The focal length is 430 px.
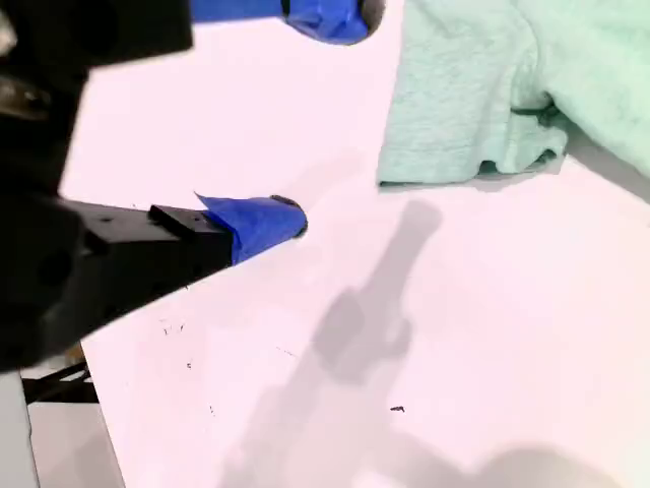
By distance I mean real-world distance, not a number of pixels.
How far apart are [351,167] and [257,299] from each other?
8.5 centimetres

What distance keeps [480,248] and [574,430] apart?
0.200ft

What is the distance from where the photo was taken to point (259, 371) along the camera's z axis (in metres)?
0.199

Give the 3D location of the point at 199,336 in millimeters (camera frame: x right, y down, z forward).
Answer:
(-79, 59, 235)

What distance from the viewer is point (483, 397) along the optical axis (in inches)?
5.24

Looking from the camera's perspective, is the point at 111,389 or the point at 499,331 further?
the point at 111,389

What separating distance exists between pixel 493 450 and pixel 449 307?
1.82 inches

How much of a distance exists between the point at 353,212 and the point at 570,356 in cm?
10.1

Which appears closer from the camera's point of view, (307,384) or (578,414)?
(578,414)

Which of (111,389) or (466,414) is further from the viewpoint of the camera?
(111,389)

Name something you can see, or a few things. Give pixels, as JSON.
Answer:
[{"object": "t-shirt", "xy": [486, 92]}]

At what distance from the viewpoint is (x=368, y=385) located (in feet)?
0.527

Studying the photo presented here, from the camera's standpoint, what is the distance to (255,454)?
188 millimetres

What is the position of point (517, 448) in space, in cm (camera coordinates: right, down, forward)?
(4.7, 6.5, 12.3)

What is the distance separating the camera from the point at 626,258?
0.394 ft

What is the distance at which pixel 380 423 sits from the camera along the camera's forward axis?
153mm

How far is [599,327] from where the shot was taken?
11.9cm

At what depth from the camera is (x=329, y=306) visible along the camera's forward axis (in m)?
0.184
